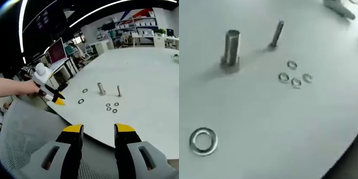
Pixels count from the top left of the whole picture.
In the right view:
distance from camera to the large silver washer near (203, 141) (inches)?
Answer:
approx. 7in
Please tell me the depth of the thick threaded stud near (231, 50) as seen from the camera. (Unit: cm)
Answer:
approx. 22cm
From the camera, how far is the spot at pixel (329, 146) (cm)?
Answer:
approx. 23cm
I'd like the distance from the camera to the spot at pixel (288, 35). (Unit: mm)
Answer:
approx. 346mm
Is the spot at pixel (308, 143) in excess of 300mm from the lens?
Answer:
no
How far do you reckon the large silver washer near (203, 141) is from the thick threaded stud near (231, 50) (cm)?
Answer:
approx. 13cm
